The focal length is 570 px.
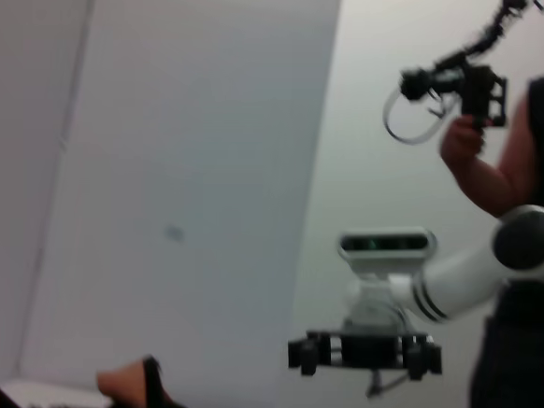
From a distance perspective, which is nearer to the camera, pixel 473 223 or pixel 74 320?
pixel 74 320

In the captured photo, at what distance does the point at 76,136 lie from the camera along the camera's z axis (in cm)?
89.8

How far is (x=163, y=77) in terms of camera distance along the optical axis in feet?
2.976

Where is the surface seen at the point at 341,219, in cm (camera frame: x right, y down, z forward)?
(29.9, 6.8, 245.4)

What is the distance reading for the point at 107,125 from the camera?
0.900 m

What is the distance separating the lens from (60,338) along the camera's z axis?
2.842ft

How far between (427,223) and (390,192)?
206 mm

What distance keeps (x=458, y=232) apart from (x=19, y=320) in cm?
198.3

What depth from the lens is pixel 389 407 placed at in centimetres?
254.9

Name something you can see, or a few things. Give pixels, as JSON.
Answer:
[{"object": "person", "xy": [515, 166]}]

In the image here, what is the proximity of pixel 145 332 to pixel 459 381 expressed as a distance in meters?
2.008

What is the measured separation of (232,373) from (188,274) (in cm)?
16.3

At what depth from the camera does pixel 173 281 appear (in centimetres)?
87.4

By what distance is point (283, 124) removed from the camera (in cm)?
89.6

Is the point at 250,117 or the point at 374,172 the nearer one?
the point at 250,117

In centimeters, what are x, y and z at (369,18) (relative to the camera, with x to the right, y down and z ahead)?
(39.7, -76.0, 235.4)

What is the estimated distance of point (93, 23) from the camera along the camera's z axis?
908 millimetres
